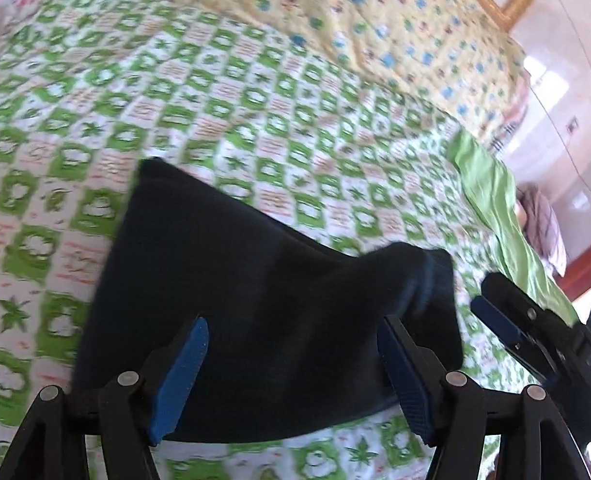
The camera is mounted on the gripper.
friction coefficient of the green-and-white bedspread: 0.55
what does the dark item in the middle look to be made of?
soft fabric
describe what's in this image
A dark piece of cloth lies on a green-and-white patterned bedspread, with black gripper fingers with blue pads at the bottom and other patterned fabric in the background.
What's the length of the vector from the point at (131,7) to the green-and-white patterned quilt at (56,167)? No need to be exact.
0.36 m
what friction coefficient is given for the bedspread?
0.55
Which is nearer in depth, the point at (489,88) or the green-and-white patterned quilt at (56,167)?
the green-and-white patterned quilt at (56,167)
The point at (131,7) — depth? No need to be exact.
0.33 m
